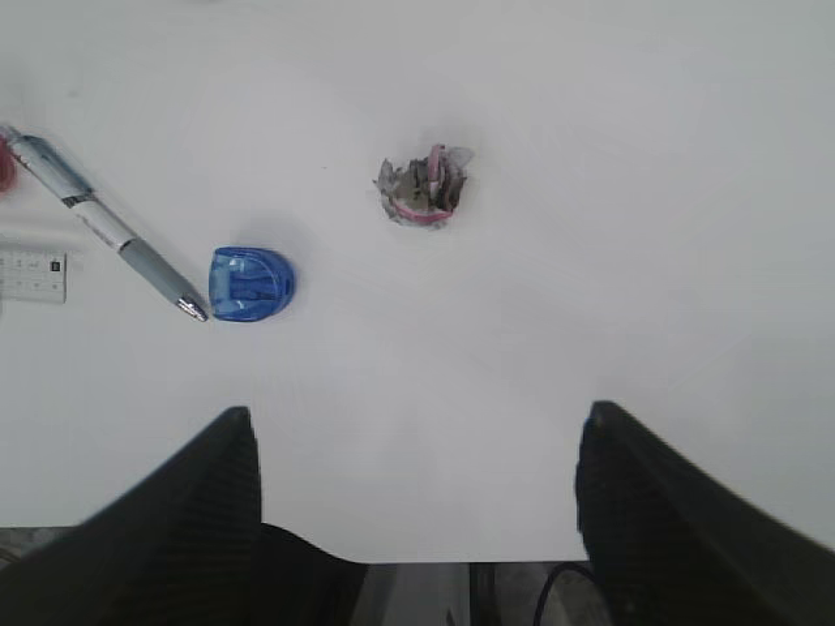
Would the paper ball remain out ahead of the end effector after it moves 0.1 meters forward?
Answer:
yes
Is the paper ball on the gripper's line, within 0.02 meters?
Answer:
yes
